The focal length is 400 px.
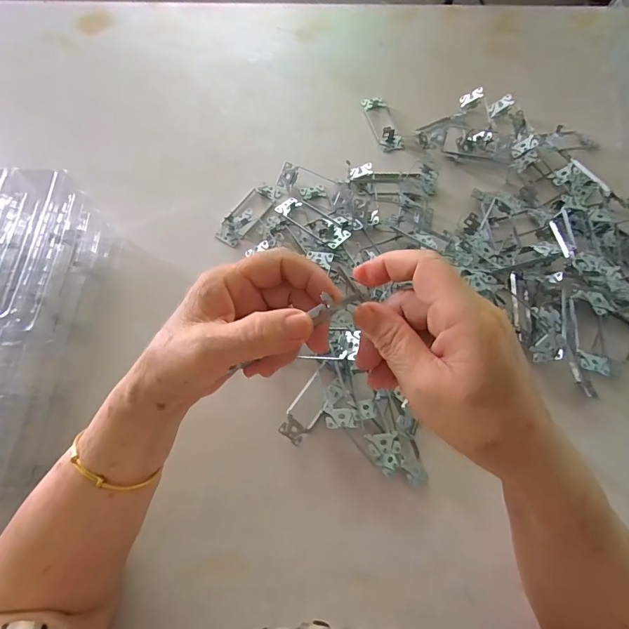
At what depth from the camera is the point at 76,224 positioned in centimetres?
42.9

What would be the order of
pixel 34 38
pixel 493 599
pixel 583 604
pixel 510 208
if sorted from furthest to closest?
1. pixel 34 38
2. pixel 510 208
3. pixel 493 599
4. pixel 583 604

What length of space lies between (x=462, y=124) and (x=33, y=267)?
571mm

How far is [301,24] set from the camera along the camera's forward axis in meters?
0.665

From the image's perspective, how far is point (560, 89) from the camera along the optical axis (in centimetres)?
60.7

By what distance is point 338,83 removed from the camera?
612mm

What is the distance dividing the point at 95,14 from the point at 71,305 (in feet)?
1.819

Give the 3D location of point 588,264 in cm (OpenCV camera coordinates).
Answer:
(32.1, -5.9, 46.5)

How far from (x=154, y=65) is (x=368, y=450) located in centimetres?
64.0

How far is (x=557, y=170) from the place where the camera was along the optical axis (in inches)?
20.74

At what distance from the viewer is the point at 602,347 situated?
44.0 cm

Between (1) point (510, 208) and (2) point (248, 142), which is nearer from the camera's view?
(1) point (510, 208)

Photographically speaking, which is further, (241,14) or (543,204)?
(241,14)

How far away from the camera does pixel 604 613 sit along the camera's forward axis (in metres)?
0.254

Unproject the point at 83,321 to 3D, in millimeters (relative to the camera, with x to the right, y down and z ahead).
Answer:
(-256, 8, 439)

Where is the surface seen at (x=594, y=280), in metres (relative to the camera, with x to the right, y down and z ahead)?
(0.327, -0.040, 0.462)

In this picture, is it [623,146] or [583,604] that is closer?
[583,604]

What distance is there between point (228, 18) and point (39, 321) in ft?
1.951

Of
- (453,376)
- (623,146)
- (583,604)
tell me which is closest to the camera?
(453,376)

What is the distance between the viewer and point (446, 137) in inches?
22.43

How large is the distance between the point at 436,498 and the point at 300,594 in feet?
0.503

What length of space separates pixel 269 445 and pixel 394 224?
0.968 ft

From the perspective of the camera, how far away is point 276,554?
1.215 ft
